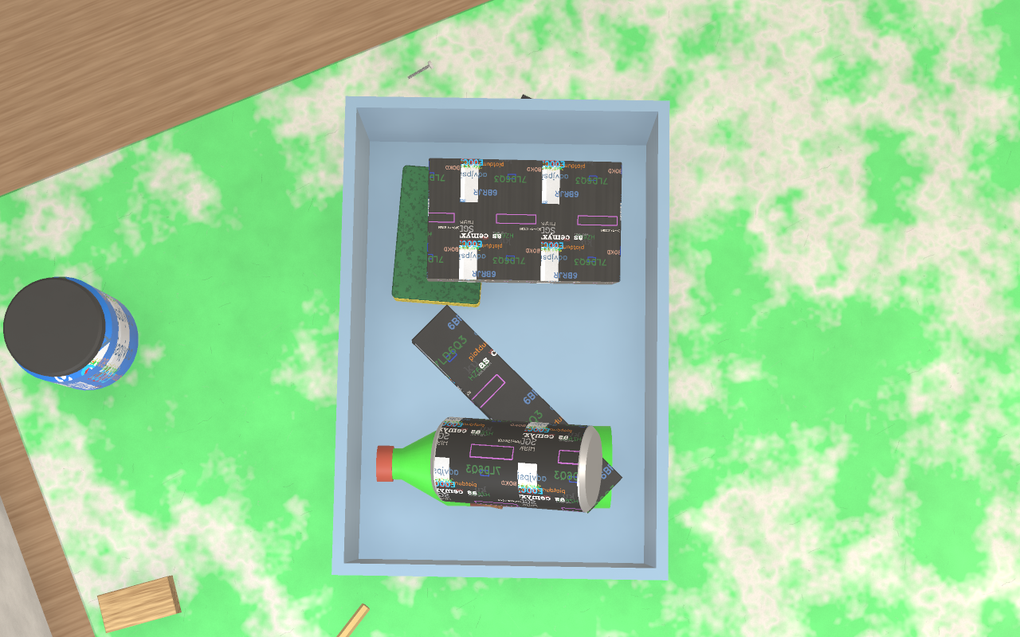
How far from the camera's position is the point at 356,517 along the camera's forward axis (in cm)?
131.2

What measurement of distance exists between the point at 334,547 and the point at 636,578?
9.25 inches

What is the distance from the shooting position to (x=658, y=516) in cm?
122.2

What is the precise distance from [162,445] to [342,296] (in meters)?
0.234

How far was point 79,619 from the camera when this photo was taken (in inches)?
82.66

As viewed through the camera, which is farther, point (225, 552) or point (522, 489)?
point (225, 552)

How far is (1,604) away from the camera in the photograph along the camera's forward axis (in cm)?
195.2

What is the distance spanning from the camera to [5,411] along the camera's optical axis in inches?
84.00

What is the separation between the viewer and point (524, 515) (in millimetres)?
1338

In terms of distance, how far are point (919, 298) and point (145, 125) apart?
121.4 cm

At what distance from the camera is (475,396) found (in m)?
1.233

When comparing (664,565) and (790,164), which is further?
(790,164)

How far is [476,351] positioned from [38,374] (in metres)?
0.352

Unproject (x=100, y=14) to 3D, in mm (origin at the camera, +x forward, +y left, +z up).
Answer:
(2201, 573, 425)

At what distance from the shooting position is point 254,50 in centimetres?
219.4

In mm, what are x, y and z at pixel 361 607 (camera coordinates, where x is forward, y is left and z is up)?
(1325, 125, -244)

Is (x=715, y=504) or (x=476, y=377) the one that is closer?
(x=476, y=377)
